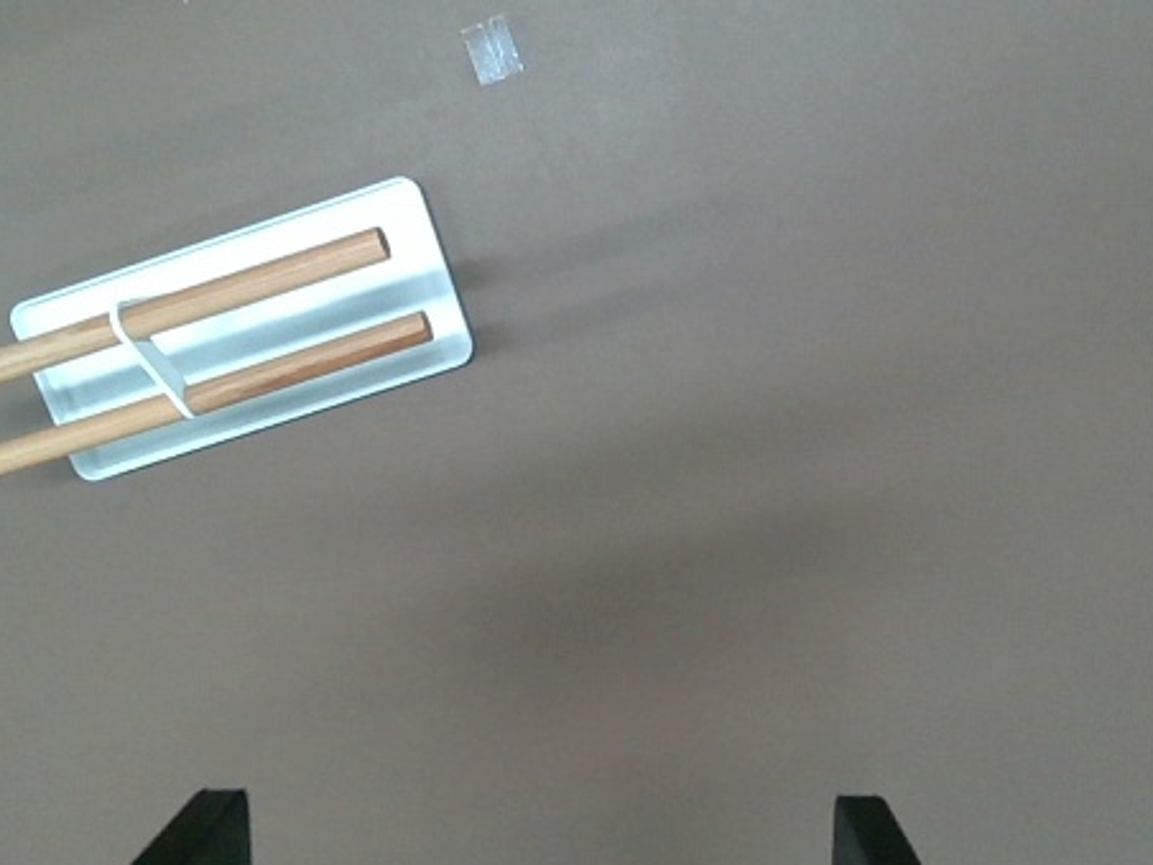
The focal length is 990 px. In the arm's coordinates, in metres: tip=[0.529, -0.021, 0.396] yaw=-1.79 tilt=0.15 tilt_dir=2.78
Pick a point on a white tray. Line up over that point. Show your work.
White tray: at (409, 281)
Going straight down, the gripper lands at: (603, 378)
Offset right in the image ≈ -0.106 m
Offset up in the image ≈ 0.056 m
Image right, in the arm's axes = (cos(yaw), sin(yaw)) = (cos(-1.79), sin(-1.79)) = (-0.217, -0.976)
Image up, in the arm's axes = (-sin(yaw), cos(yaw)) = (0.976, -0.217)
Move = offset right × image right + offset up × image up = -0.106 × (-0.217, -0.976) + 0.056 × (0.976, -0.217) = (0.078, 0.091) m
Goal = tip + move = (0.529, -0.021) + (0.078, 0.091) = (0.607, 0.070) m
Length of the move = √(0.078² + 0.091²) = 0.120 m
Lined up already (within 0.02 m)? 0.120 ≥ 0.02, so no
